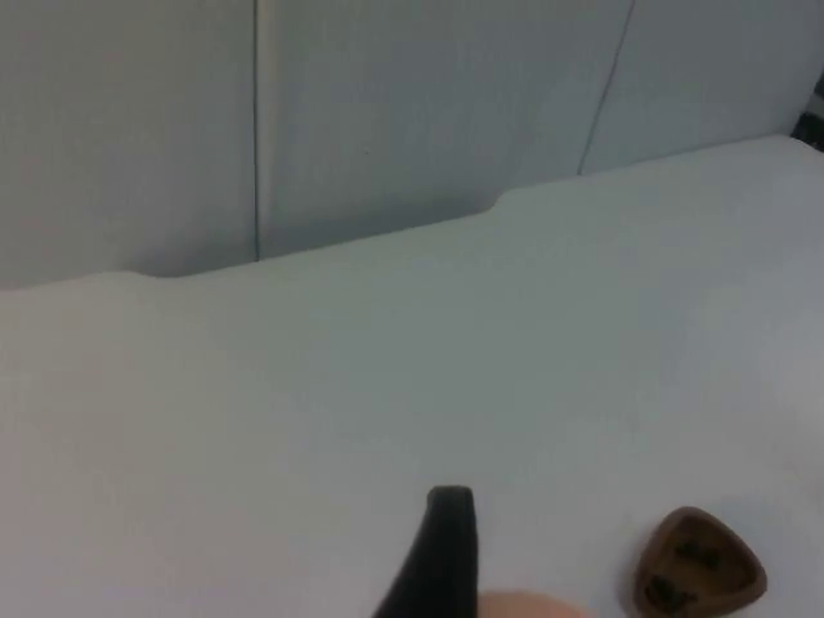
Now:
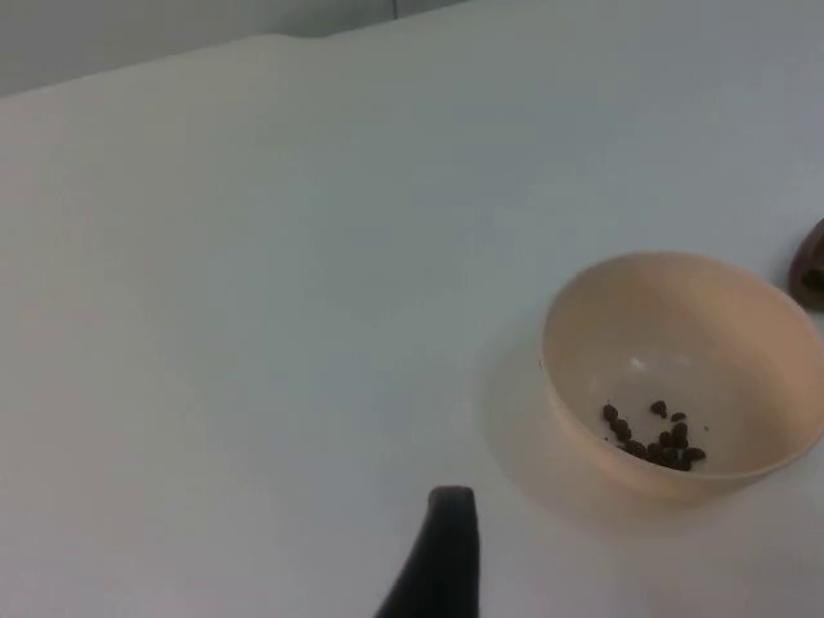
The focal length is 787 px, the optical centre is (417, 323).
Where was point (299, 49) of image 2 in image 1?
[150, 294]
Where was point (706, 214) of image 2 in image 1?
[553, 504]
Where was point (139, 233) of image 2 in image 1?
out of view
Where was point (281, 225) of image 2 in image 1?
[108, 518]
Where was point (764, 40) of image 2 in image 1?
[603, 306]
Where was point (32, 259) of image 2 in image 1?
out of view
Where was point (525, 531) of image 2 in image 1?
out of view
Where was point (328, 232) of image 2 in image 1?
[162, 526]
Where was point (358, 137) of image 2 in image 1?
[205, 403]
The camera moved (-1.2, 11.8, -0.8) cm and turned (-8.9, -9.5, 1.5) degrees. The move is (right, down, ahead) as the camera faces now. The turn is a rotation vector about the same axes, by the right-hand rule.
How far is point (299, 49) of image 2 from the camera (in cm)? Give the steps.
Same point in image 1: (150, 294)
Lens distortion: small
Without the rotation = (150, 294) rotated by (8.9, 9.5, -1.5) degrees = (284, 179)
Parallax in y = 179 - 49 = 130 px
Pixels from centre = 179 - 323 = -144 px
Depth = (focal length × move down - pixels from centre × move ahead) / parallax = (787 × 11.8 - (-144) × (-0.8)) / 130 = (9286.6 - 115.2) / 130 = 9171.4 / 130 = 70.5 cm
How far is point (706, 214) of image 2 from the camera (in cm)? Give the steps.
Same point in image 1: (553, 504)
Lens distortion: small
Without the rotation = (553, 504) rotated by (8.9, 9.5, -1.5) degrees = (691, 378)
Parallax in y = 378 - 214 = 164 px
Pixels from centre = 378 - 323 = 55 px
Depth = (focal length × move down - pixels from centre × move ahead) / parallax = (787 × 11.8 - 55 × (-0.8)) / 164 = (9286.6 - (-44)) / 164 = 9330.6 / 164 = 56.9 cm
